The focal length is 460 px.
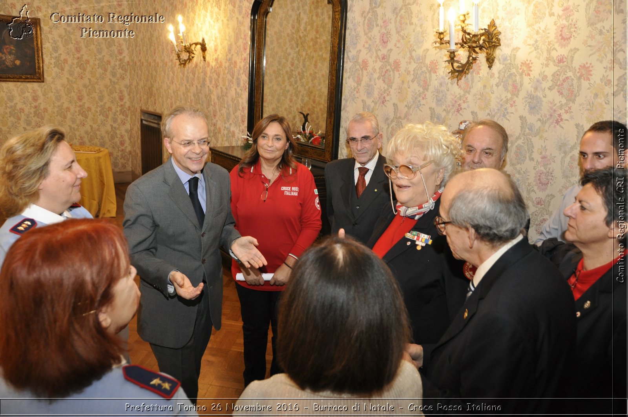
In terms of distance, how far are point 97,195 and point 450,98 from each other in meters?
5.86

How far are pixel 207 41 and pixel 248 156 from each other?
173 inches

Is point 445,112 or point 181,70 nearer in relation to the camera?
point 445,112

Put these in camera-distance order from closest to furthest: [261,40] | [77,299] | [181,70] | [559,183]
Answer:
1. [77,299]
2. [559,183]
3. [261,40]
4. [181,70]

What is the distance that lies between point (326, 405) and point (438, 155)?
1.36 metres

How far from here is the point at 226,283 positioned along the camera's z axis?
4.96m

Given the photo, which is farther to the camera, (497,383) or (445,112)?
(445,112)

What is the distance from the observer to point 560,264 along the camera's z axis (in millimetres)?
2068

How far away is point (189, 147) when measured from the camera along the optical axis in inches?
90.3

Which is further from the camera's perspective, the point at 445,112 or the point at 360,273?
the point at 445,112

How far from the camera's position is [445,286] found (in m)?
1.95

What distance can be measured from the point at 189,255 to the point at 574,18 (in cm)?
256

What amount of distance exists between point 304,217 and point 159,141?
20.4 feet

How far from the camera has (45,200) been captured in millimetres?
1976

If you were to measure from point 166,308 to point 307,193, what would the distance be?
1.21m

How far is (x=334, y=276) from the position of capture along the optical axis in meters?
1.11

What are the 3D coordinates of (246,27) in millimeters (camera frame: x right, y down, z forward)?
(-834, -2247, 5730)

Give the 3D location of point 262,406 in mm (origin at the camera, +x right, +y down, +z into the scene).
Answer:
(-125, 480, 1122)

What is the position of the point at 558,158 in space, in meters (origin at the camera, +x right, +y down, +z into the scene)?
(1.53, -0.31, 2.88)

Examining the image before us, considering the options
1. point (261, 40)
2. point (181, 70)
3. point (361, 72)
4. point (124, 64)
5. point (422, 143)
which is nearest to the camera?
point (422, 143)

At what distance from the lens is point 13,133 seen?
852cm

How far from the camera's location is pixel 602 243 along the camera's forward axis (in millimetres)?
1705

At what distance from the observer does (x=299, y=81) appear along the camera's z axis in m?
5.01
